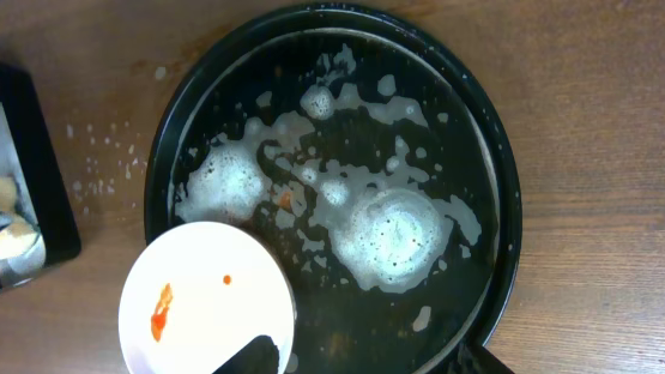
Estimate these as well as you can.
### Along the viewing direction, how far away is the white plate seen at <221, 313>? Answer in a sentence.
In camera coordinates, the white plate has a depth of 38.4 centimeters.

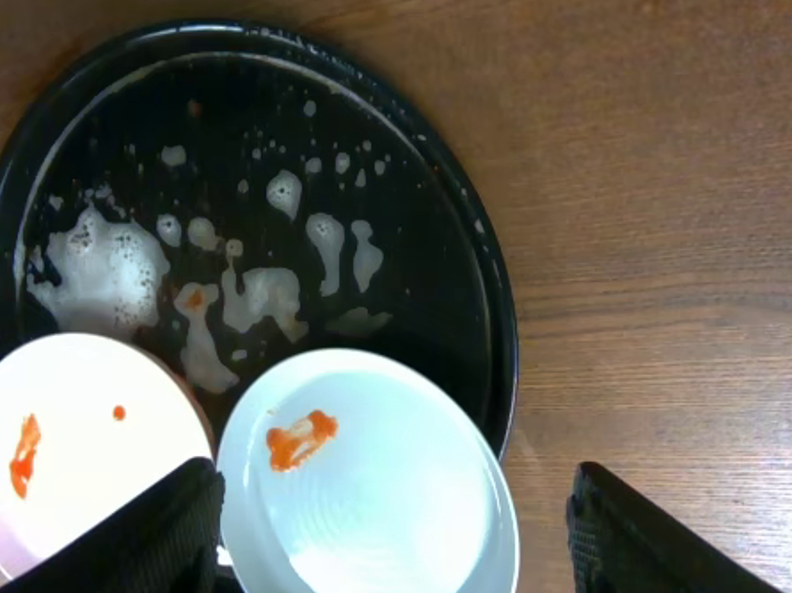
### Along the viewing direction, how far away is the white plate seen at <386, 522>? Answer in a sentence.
In camera coordinates, the white plate seen at <386, 522> has a depth of 33.4 centimeters.

